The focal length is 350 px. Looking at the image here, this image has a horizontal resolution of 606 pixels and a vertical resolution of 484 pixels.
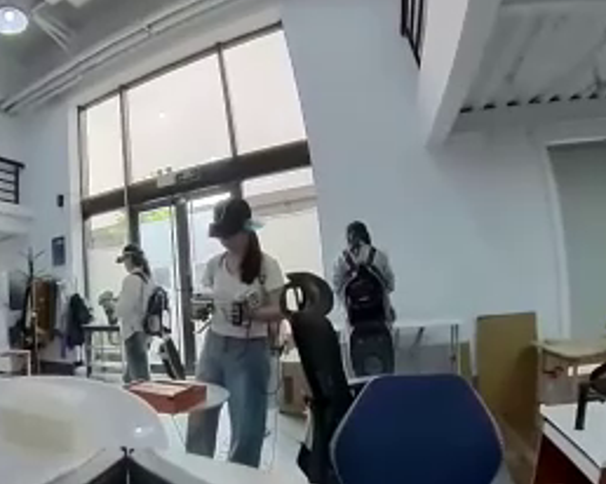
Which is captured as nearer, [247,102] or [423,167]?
[423,167]

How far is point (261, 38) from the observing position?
14.457 feet

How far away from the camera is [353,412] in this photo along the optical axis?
97.6 cm

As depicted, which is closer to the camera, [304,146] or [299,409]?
[299,409]

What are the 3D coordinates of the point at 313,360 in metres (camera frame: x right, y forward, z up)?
(0.058, 1.409, -0.457)

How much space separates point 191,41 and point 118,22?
1228mm

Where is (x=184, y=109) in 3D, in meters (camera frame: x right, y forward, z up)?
(-1.458, 4.471, 1.813)

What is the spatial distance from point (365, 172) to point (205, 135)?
200.8cm

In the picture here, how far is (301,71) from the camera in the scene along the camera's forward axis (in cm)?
405.3

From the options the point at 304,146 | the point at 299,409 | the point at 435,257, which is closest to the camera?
the point at 299,409

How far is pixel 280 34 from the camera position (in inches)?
171.60

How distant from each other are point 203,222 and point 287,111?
1.67 meters

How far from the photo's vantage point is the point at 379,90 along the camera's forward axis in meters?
3.83

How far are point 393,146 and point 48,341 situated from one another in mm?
4852

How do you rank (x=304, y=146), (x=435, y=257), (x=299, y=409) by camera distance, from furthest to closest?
(x=304, y=146), (x=435, y=257), (x=299, y=409)

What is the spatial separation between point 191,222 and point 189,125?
130.1cm

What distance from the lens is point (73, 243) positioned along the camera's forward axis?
4234mm

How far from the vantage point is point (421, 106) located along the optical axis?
3438 mm

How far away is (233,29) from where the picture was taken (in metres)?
4.26

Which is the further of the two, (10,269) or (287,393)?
(10,269)

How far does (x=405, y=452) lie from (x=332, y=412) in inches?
14.86

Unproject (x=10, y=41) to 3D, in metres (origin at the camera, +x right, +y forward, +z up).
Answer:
(-4.378, 4.081, 3.605)

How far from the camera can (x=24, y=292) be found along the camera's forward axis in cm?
392.9
